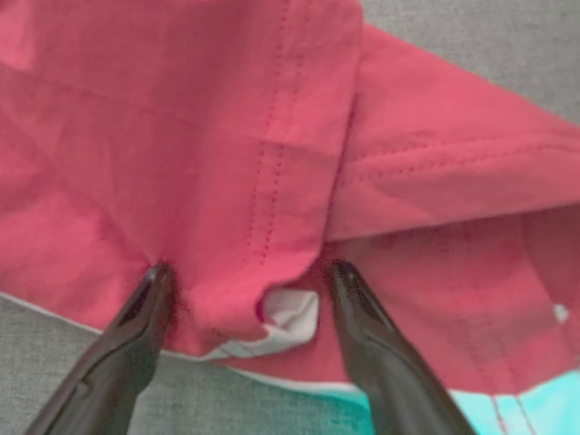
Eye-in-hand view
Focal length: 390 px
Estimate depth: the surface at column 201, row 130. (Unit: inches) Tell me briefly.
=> The surface at column 201, row 130 sits 3.7 inches from the camera.
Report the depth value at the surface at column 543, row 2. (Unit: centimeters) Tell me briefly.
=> The camera sees the surface at column 543, row 2 at a depth of 13.6 centimeters.
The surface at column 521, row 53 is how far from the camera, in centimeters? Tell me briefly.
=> The surface at column 521, row 53 is at a depth of 12.4 centimeters.
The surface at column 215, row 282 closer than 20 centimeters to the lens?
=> Yes.
